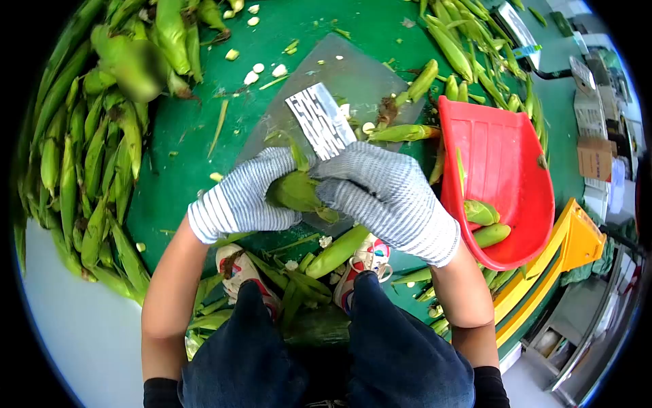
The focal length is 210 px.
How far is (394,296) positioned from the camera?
524 millimetres

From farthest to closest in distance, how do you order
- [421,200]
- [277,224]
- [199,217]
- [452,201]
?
[452,201] → [277,224] → [199,217] → [421,200]

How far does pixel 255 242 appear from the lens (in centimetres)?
47.0

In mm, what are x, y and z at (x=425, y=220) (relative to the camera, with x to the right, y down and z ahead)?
(70, 13, 147)

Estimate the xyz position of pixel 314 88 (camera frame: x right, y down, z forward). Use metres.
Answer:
(-0.040, -0.257, 0.416)

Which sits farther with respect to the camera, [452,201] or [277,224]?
[452,201]

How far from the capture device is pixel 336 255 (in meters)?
0.45

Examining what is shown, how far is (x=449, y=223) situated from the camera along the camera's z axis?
0.16 meters

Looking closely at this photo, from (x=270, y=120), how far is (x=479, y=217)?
0.57 meters

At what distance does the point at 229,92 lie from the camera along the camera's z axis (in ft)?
1.28

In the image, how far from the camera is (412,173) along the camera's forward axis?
139 millimetres

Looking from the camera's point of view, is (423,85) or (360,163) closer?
(360,163)

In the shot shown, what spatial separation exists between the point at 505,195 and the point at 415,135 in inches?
17.97

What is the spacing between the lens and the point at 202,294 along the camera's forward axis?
421 mm

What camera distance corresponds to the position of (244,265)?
17.59 inches

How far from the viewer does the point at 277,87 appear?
1.337ft

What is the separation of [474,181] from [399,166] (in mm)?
551

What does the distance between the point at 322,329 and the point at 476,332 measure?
0.35m

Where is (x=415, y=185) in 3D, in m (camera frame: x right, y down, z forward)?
(0.058, -0.013, 0.140)

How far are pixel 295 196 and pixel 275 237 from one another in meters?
0.33

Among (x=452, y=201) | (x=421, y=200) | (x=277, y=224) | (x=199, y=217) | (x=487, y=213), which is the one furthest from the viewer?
(x=487, y=213)

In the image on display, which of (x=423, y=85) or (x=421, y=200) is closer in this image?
(x=421, y=200)

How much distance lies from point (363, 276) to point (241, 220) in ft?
0.83
